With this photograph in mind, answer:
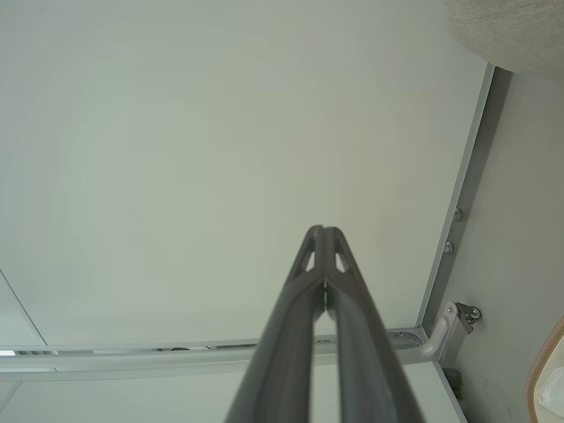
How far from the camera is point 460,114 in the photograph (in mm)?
587

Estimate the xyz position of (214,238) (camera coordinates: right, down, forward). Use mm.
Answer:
(-165, 68, 738)

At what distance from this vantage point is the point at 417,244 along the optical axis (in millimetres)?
750

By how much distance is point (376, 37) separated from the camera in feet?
1.738

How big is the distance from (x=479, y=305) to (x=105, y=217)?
3.087 feet

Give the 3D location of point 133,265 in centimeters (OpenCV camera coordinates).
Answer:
(-37.4, 13.8, 76.7)

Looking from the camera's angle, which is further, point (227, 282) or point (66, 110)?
point (227, 282)

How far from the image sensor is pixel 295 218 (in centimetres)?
71.9

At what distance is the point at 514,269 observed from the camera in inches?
22.23

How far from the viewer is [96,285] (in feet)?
2.601

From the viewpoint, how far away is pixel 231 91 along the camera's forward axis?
0.588 m

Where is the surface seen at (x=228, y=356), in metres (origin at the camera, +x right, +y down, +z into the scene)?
(-0.146, 0.398, 0.806)

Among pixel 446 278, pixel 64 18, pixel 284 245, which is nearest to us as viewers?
pixel 64 18

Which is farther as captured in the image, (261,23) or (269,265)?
(269,265)

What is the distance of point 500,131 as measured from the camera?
60.4cm

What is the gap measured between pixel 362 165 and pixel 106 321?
32.35 inches

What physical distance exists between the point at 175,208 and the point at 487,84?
744mm

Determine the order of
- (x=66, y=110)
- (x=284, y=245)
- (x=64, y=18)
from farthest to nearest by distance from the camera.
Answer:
(x=284, y=245) → (x=66, y=110) → (x=64, y=18)

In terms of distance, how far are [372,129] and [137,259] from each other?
25.58 inches

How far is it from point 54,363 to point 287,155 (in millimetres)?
809

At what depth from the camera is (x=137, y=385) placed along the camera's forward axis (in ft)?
2.464

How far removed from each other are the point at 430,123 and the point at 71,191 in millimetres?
804
